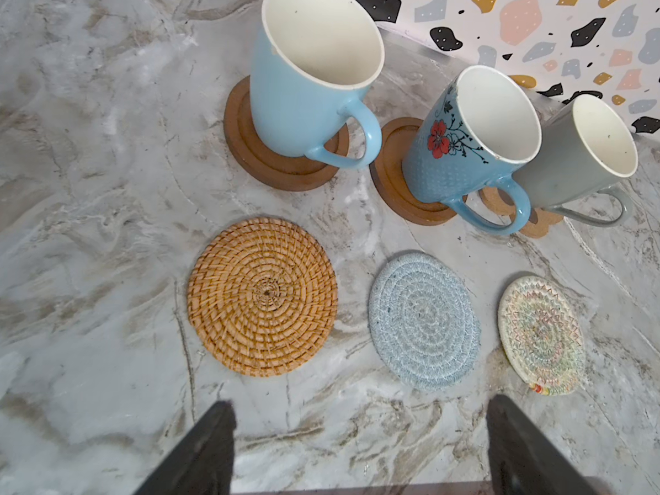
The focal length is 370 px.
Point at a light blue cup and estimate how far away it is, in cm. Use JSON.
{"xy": [319, 47], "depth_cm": 28.0}
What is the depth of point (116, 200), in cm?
25.7
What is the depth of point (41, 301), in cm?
22.1
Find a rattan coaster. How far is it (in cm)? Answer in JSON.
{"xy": [261, 288], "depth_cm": 27.0}
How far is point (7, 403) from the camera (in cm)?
20.0
